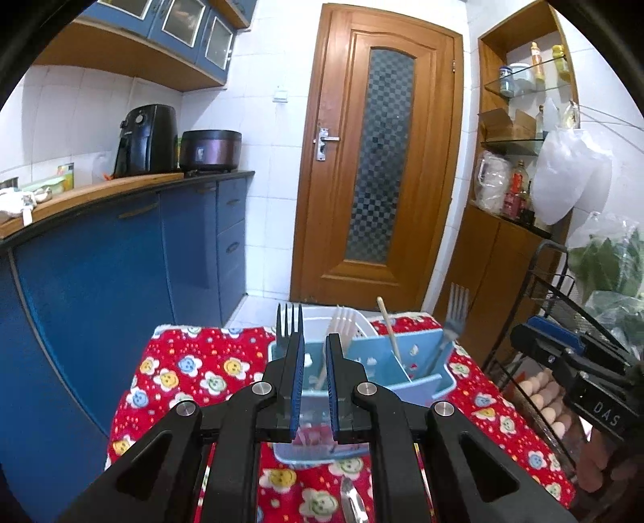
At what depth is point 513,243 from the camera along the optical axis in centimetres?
73.8

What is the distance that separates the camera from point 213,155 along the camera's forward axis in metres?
0.963

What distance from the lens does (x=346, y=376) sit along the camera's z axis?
0.087 meters

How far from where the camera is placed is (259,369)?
1.143 feet

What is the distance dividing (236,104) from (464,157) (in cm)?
133.7

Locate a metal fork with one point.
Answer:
(289, 322)

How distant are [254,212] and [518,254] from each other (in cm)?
133.3

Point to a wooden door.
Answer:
[374,161]

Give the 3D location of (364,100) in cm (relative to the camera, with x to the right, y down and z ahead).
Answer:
(24.9, -92.3, 105.8)

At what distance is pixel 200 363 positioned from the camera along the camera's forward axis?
33.4 centimetres

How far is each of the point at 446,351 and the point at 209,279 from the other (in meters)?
0.980

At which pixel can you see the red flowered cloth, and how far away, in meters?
(193, 370), 0.322 meters

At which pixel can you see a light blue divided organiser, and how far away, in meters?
(419, 358), 0.263 meters

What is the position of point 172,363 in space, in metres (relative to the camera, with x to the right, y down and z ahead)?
(-0.224, 0.136, 0.322)

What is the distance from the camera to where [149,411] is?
0.770 feet

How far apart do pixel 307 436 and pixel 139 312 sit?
59.5cm

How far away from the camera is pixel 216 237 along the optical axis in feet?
3.355

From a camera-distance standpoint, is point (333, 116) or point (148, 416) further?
point (333, 116)

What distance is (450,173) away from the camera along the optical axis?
1183mm

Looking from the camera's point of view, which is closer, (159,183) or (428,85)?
(159,183)

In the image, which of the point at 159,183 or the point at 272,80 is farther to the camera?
the point at 272,80
